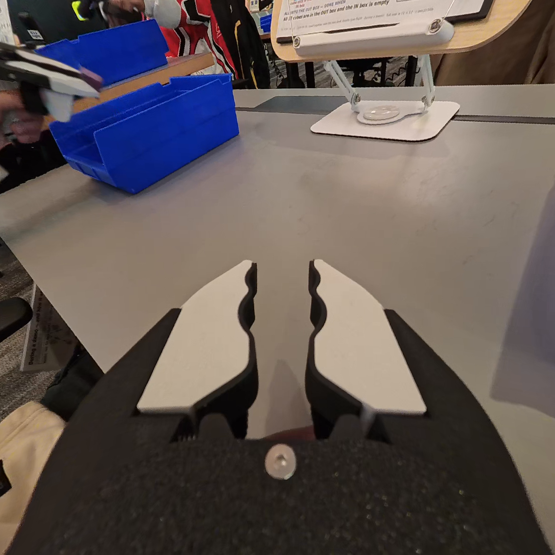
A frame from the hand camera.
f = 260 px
which is deeper the white stand at (386, 121) or the instruction board at (376, 14)
=> The white stand
Which lies at a shorter distance from the camera: pixel (471, 159) or pixel (67, 24)?
=> Pixel (471, 159)
Could you check which is nearer to the camera, pixel (59, 297) or pixel (537, 97)?
=> Pixel (59, 297)
What's the depth to pixel (32, 175)?
=> 0.758 m
Find the depth of pixel (10, 10).
=> 2.564 m
Report the depth value at pixel (306, 200).
=> 0.343 m
How far would I have to move to get from the white stand at (386, 121) to the instruction board at (376, 14) in a straight line?
=> 0.149 m
